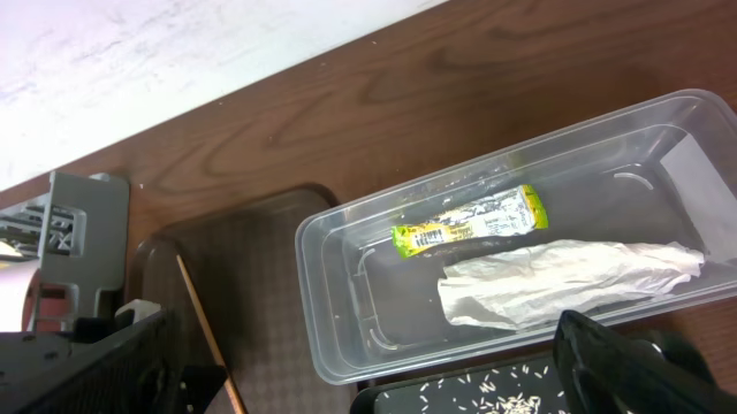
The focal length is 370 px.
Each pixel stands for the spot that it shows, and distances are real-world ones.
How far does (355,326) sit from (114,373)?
316 mm

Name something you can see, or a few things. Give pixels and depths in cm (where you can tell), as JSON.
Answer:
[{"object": "green-and-yellow wrapper", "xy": [471, 219], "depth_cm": 33.4}, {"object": "clear tub", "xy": [344, 300]}, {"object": "white napkin", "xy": [563, 277], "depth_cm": 30.7}]

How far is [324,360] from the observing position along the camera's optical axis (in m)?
0.27

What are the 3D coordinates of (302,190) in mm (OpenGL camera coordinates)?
(-75, 18, -447)

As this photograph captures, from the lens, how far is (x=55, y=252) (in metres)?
0.44

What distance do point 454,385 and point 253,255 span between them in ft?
0.85

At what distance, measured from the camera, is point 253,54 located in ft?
1.58

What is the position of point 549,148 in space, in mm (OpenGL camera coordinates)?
(151, 46, -304)

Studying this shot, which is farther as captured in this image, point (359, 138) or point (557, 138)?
point (359, 138)

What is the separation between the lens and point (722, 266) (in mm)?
282

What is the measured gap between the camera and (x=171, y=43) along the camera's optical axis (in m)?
0.44

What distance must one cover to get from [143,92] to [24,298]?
0.926 ft

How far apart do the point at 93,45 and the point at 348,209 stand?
0.37m

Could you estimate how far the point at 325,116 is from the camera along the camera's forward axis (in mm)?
469

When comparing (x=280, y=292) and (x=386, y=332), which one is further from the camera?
(x=280, y=292)

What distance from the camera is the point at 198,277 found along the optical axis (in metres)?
0.46

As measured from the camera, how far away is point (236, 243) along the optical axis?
1.504 feet

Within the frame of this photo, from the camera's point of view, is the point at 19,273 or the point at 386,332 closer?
the point at 386,332
